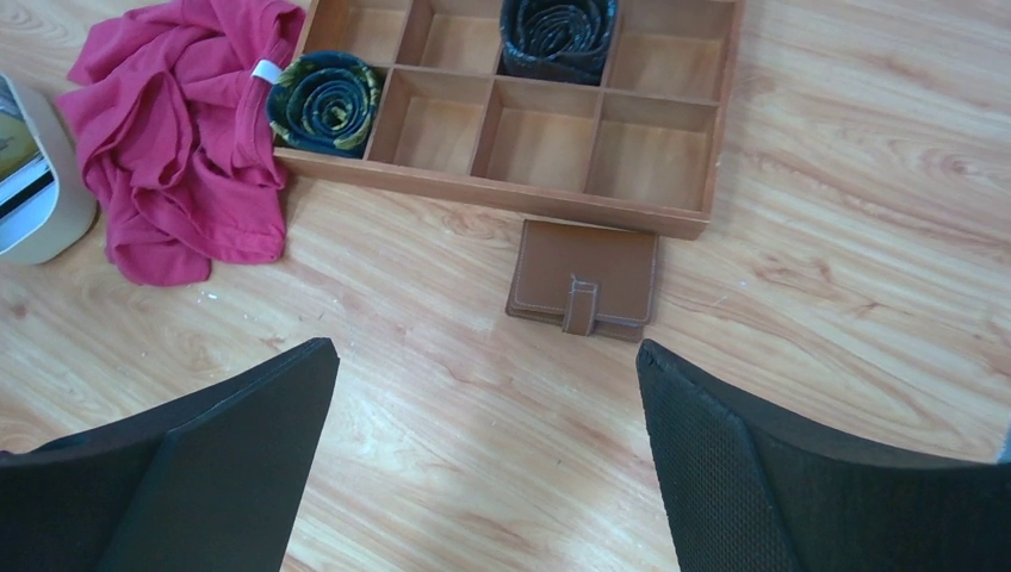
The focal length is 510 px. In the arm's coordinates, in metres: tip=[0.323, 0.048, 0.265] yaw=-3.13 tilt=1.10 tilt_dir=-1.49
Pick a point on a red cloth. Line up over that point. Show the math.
Red cloth: at (166, 116)
Where the gripper would land: (536, 384)
Offset right in the image ≈ -0.306 m
Offset up in the image ≈ 0.220 m
Image right, in the arm's axes = (cos(yaw), sin(yaw)) = (cos(-3.13), sin(-3.13)) = (-1.000, -0.012)
Image up, in the arm's axes = (-sin(yaw), cos(yaw)) = (0.012, -1.000)
Move = offset right * image right + offset up * image up = -0.306 * (-1.000, -0.012) + 0.220 * (0.012, -1.000) = (0.309, -0.216) m
Target = tip + move = (0.323, 0.048) + (0.309, -0.216) = (0.632, -0.168) m
Length of the move = sqrt(0.309^2 + (-0.216)^2) = 0.377 m
Lined up to begin with (within 0.02 m)? 0.377 >= 0.02, so no
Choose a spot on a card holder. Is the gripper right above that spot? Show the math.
Card holder: at (584, 279)
Where the gripper would land: (536, 384)
Offset right in the image ≈ 0.038 m
Offset up in the image ≈ 0.076 m
Image right, in the arm's axes = (cos(yaw), sin(yaw)) = (cos(-3.13), sin(-3.13)) = (-1.000, -0.012)
Image up, in the arm's axes = (-sin(yaw), cos(yaw)) = (0.012, -1.000)
Move = offset right * image right + offset up * image up = 0.038 * (-1.000, -0.012) + 0.076 * (0.012, -1.000) = (-0.037, -0.076) m
Target = tip + move = (0.323, 0.048) + (-0.037, -0.076) = (0.286, -0.028) m
Length of the move = sqrt((-0.037)^2 + (-0.076)^2) = 0.085 m
Lined up (within 0.02 m)? 0.085 >= 0.02, so no
